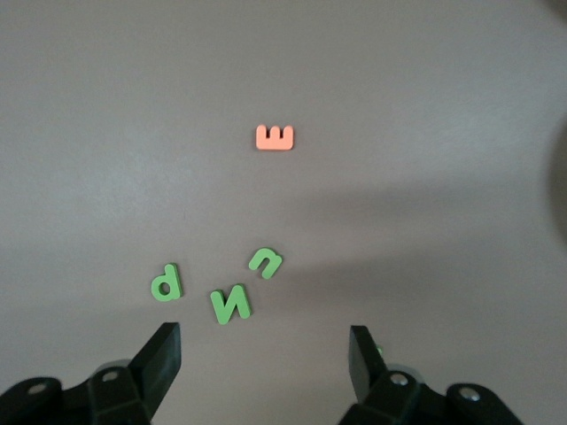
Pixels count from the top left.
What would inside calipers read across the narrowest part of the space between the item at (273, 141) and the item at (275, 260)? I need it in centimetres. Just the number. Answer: 9
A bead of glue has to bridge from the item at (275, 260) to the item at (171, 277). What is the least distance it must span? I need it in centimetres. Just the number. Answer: 6
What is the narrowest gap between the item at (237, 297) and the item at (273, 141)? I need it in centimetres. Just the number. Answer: 12
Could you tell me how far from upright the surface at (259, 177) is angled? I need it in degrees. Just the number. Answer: 90
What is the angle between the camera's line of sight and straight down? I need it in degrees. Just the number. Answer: 4
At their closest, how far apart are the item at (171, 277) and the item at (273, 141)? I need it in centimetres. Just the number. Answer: 13
